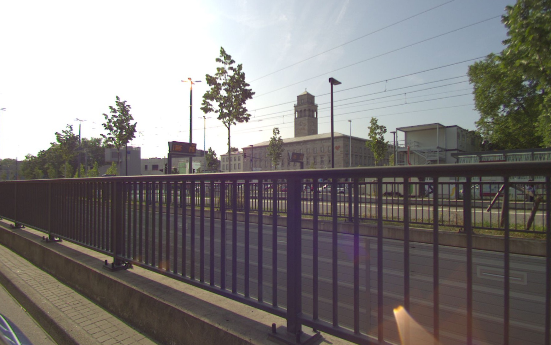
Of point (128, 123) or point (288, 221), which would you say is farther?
point (128, 123)

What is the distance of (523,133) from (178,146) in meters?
45.2

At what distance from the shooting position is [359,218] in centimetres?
781

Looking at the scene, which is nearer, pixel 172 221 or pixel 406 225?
pixel 406 225

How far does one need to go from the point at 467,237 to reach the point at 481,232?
32 cm

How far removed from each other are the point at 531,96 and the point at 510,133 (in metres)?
10.9

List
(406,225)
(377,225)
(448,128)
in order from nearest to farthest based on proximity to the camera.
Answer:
(377,225) → (406,225) → (448,128)

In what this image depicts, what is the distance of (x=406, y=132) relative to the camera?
42805 millimetres

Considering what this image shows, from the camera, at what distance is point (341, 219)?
31.3ft

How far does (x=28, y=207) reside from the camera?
581cm

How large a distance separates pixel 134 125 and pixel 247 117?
33.3 ft

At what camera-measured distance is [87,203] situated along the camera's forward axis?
4068 millimetres

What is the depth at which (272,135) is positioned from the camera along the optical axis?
102ft

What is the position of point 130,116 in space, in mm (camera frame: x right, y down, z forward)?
(-9022, -3360, 19101)

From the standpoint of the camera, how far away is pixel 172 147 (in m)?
17.6

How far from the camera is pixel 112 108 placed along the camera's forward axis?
61.0ft

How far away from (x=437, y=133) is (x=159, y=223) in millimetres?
34783

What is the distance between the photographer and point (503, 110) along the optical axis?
4251cm

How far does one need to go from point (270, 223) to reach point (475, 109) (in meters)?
49.2

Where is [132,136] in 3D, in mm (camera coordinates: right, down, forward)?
(-9069, -2214, 19534)

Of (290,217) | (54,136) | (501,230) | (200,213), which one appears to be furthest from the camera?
(54,136)

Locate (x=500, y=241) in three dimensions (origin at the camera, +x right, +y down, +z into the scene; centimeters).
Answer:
(409, 122, 592)

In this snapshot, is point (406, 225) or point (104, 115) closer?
point (406, 225)
